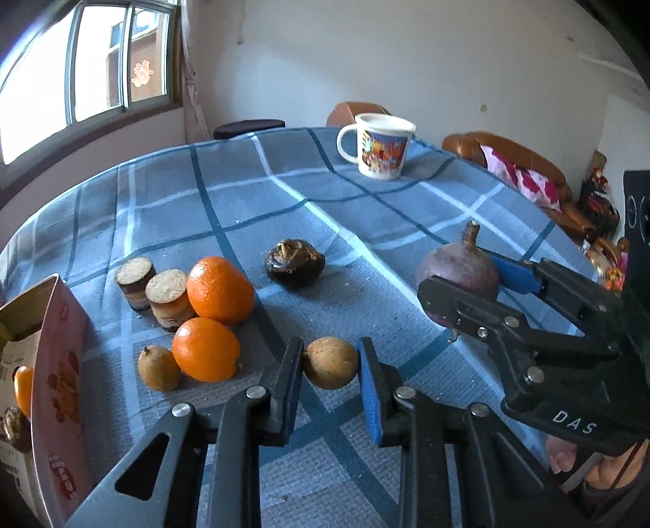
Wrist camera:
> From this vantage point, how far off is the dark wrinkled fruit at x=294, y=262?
roughly 17.6 centimeters
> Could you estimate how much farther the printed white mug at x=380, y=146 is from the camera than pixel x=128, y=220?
roughly 10.1 centimeters
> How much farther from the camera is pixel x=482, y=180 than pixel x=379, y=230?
roughly 6.0 centimeters
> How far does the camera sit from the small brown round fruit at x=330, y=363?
roughly 10.2 centimeters
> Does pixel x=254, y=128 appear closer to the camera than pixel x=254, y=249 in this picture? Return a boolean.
false
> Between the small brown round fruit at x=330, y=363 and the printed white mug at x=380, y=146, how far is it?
roughly 34.1 centimeters
